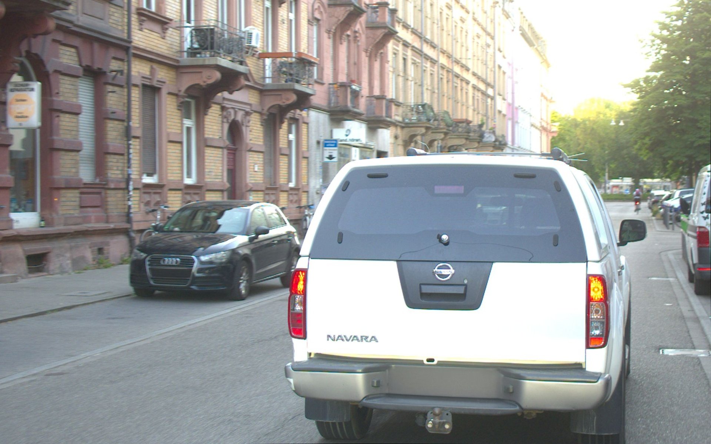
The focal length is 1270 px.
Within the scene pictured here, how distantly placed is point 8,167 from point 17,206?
2.22ft

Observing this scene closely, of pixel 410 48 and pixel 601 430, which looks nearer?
pixel 601 430

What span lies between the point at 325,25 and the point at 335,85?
1.99 meters

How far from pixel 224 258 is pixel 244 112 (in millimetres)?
15287

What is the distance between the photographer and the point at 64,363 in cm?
1200

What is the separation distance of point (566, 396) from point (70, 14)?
1781cm

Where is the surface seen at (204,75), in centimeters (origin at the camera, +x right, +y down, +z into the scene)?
(-338, -321, 2890)

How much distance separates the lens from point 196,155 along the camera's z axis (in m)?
29.9

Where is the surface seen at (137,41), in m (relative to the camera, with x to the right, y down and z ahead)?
(-4.37, -3.53, 25.65)

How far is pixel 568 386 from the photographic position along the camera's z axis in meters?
6.39

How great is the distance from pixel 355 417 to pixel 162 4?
21721 millimetres

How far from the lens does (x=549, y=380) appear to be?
254 inches

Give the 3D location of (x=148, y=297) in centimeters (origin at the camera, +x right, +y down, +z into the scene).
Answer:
(-295, 115, 1831)

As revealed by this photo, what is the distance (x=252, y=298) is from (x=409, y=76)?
125 ft

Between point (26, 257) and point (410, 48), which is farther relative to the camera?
point (410, 48)

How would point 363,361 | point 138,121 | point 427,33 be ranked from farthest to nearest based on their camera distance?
point 427,33 → point 138,121 → point 363,361

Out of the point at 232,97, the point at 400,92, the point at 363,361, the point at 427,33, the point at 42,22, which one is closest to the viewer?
the point at 363,361

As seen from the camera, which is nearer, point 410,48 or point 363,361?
point 363,361

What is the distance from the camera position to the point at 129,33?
25.5 m

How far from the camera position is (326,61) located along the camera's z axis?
3703cm

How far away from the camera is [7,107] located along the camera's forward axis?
2059cm

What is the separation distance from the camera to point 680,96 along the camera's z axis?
64.8m

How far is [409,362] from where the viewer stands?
21.6 ft
